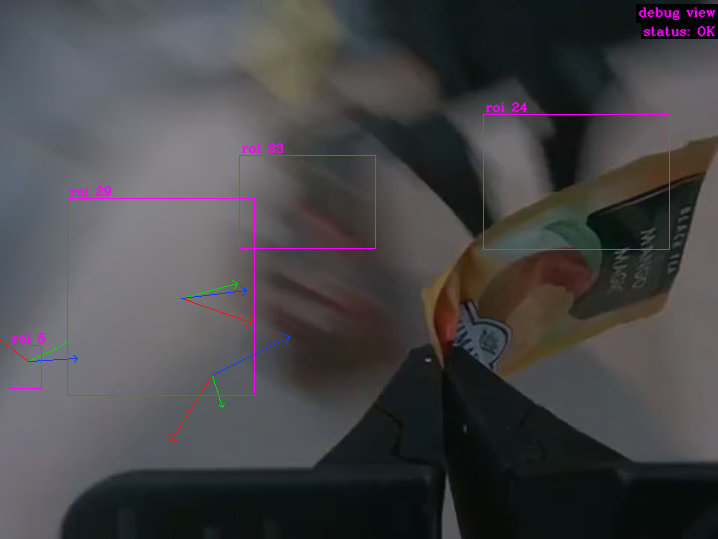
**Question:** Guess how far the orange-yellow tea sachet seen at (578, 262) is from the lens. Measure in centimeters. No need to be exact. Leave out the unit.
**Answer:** 12

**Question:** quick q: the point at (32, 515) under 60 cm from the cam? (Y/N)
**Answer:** Y

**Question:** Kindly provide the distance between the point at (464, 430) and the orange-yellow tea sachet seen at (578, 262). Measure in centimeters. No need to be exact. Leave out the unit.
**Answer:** 7

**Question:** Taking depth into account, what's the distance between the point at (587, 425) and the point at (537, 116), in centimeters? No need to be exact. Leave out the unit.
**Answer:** 16

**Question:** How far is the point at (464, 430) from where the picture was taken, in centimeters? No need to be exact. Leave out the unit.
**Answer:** 8

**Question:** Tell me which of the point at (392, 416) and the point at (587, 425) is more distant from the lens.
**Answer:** point at (587, 425)

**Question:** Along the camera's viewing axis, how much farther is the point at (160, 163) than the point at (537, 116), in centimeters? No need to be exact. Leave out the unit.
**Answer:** 27

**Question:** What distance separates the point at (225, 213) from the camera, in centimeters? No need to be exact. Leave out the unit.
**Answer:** 41

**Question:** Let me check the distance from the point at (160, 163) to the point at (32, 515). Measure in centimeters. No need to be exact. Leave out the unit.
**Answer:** 30

